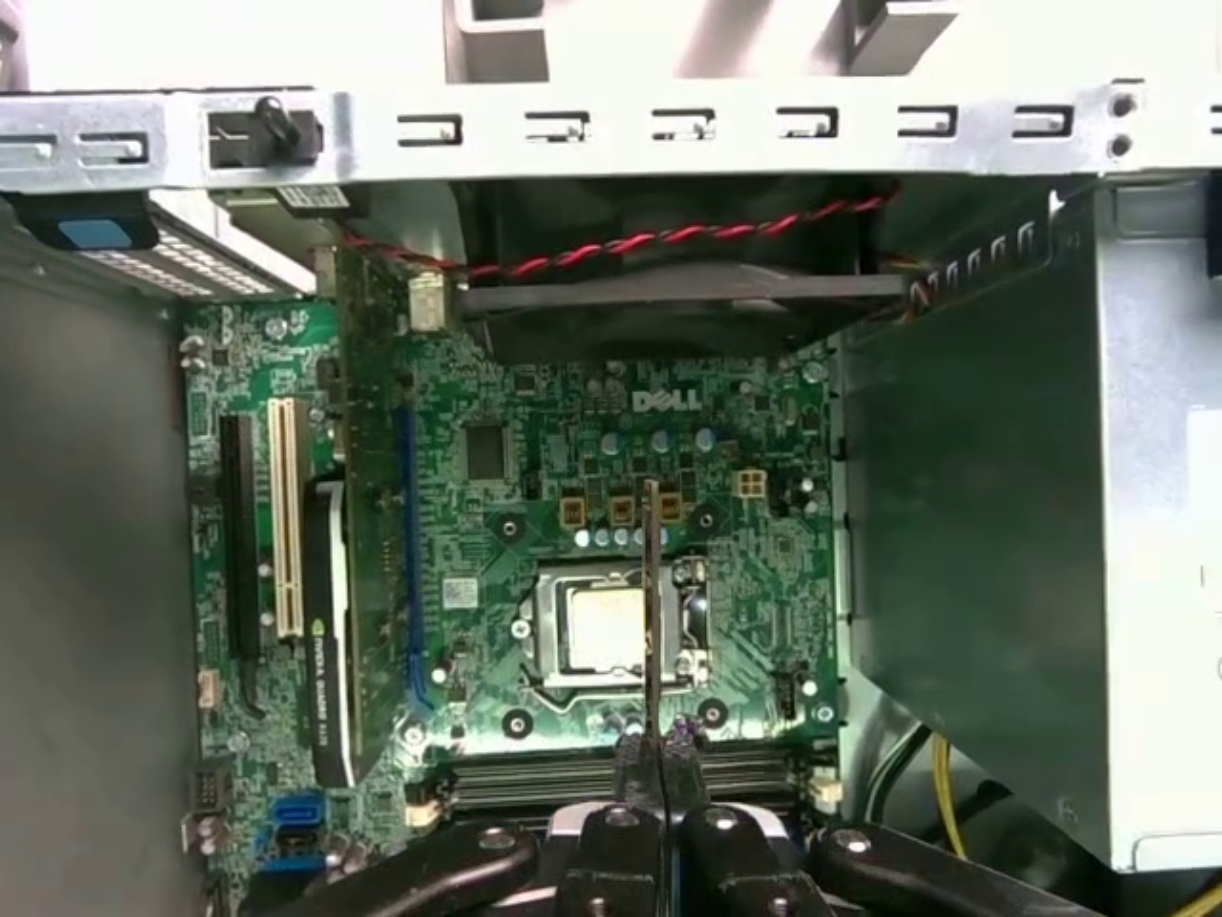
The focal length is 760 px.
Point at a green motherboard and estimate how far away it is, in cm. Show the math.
Pixel: (489, 476)
Opposite edges: (194, 577), (831, 565)
Size in pixels = √((831 − 194)² + (577 − 565)²) = 637 px
Physical size ≈ 24.4 cm
Depth = focal length × physical size ÷ size in pixels = 760 × 24.4 ÷ 637 = 29.1 cm
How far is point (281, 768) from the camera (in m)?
0.286
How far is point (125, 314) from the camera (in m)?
0.255
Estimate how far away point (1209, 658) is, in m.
0.153
